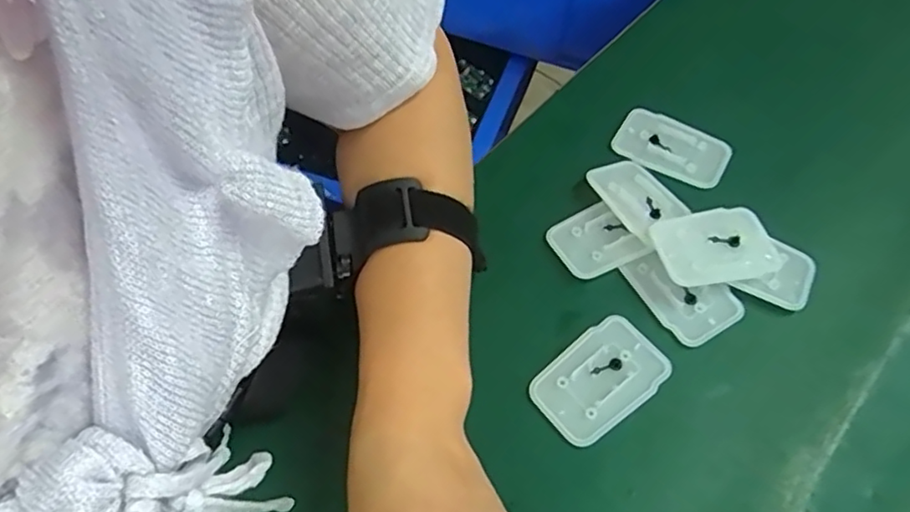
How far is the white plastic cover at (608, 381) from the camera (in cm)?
31.7
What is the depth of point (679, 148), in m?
0.398
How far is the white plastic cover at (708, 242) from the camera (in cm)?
34.2
